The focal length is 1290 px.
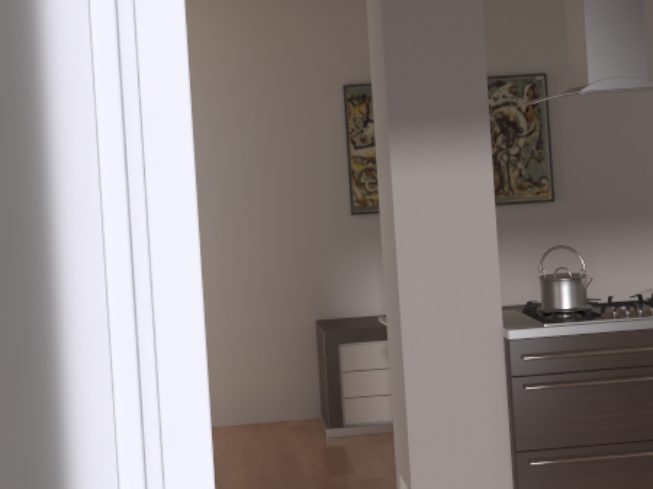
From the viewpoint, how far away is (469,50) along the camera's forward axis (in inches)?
196

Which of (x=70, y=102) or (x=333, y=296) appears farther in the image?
(x=333, y=296)

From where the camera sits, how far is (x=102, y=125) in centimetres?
147

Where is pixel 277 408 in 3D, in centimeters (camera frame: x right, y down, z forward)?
(-30, 100, 797)

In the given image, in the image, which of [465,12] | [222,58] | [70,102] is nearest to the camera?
[70,102]

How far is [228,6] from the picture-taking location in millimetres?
7777

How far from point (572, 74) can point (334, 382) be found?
2783 mm

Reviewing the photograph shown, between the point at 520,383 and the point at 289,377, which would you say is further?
the point at 289,377

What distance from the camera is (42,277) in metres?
1.47

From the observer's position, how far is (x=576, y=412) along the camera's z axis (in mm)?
5036

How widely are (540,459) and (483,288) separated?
0.69 meters

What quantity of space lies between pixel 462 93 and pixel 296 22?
3025 mm

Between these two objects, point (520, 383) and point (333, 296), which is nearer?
point (520, 383)

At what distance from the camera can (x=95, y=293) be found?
148cm

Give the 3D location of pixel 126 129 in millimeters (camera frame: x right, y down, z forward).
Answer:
(-232, -134, 1491)

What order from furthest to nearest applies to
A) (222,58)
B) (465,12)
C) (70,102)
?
(222,58), (465,12), (70,102)

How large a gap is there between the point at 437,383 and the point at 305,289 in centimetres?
295

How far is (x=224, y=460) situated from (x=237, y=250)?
1.40m

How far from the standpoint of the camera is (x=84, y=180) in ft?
4.82

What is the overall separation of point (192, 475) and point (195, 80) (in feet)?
21.1

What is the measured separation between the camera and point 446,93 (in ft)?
16.3

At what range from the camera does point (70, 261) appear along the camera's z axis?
1473 millimetres

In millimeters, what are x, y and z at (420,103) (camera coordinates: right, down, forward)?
(363, -547, 4973)
